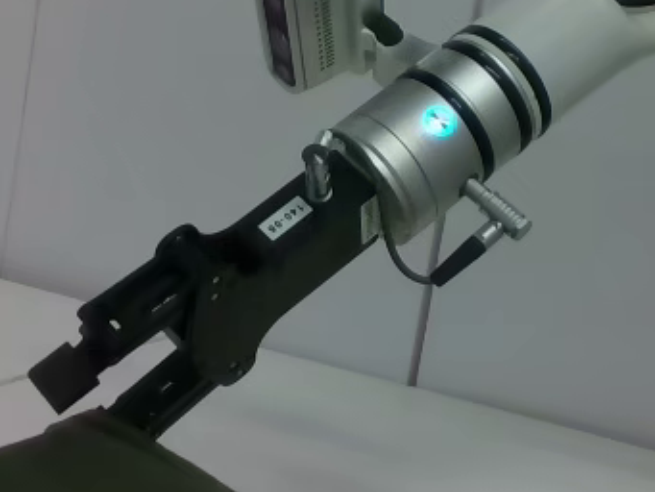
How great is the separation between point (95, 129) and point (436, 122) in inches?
20.56

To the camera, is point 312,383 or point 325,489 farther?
point 312,383

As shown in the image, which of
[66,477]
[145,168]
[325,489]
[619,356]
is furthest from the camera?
[145,168]

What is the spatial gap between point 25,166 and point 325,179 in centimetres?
56.0

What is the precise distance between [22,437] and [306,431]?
0.589ft

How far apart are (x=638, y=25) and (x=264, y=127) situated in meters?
0.43

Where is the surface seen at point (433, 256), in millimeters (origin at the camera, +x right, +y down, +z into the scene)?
(79, 8, 875)

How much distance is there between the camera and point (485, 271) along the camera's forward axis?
2.816 ft

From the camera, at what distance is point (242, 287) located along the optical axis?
0.49 metres

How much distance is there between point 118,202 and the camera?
3.165 feet

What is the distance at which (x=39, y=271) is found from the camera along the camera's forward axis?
99.6cm

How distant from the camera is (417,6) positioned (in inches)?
33.99

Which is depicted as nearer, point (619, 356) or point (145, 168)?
point (619, 356)

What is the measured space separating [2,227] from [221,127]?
0.733ft

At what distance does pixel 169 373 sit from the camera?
1.723 feet

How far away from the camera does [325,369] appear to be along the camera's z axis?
0.89 meters

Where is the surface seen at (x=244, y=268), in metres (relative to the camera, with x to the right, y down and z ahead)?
(-0.035, 0.009, 0.490)

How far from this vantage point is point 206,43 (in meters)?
0.93

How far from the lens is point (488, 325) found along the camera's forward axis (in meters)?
0.86

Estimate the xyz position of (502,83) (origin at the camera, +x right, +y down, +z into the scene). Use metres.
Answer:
(0.076, -0.071, 0.510)

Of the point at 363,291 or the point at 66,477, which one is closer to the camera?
the point at 66,477

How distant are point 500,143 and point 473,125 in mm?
16

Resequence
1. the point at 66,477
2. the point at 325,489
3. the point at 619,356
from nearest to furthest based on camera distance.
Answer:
the point at 66,477, the point at 325,489, the point at 619,356
